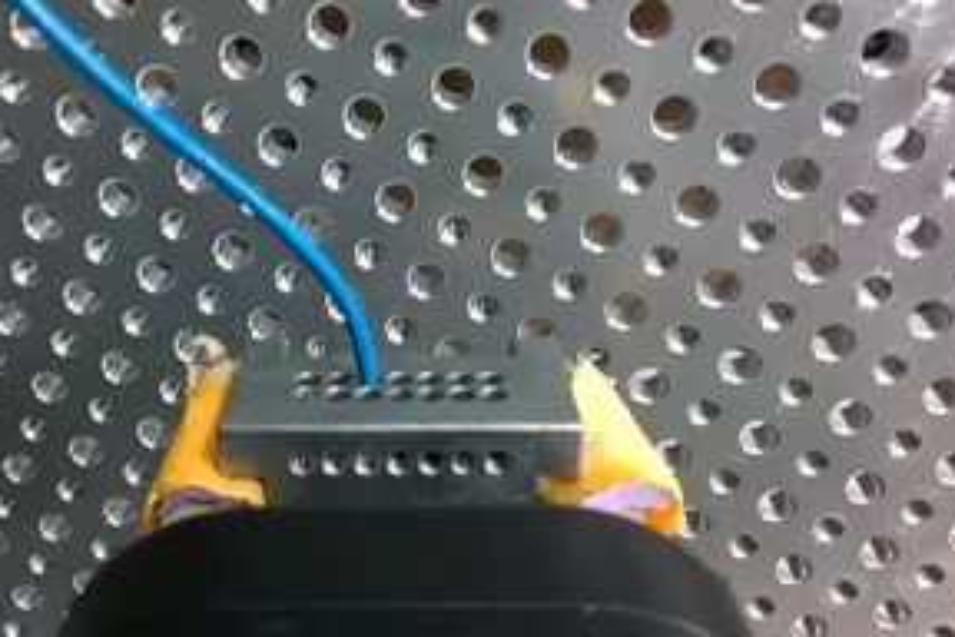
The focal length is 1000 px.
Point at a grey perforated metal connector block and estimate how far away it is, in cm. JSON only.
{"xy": [449, 436], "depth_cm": 10.9}
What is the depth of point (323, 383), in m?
0.117
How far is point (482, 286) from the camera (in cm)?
22.5
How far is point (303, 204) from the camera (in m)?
0.221
